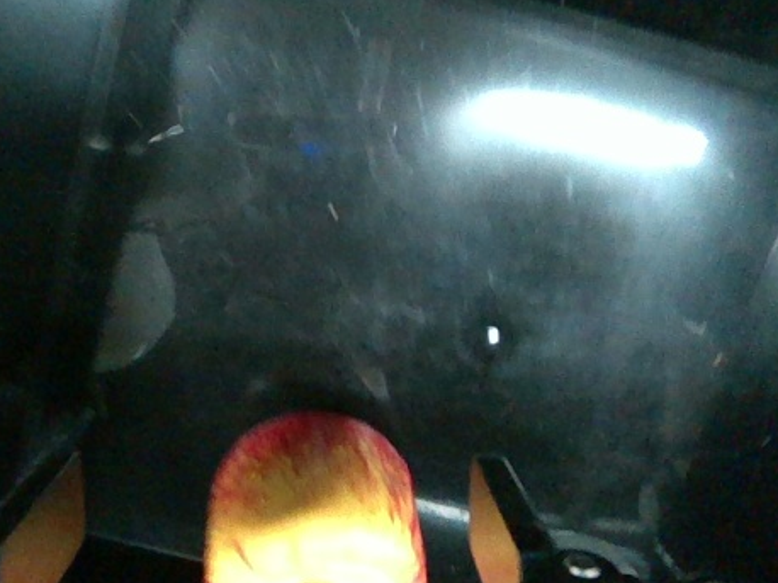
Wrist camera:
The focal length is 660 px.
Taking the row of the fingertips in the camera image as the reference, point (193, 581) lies below it.
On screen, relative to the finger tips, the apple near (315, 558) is lower.
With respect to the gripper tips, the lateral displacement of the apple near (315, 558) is 1.0 cm to the right.
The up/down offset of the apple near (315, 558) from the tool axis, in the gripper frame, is 2.2 cm down.
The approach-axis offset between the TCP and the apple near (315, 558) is 0.7 cm.
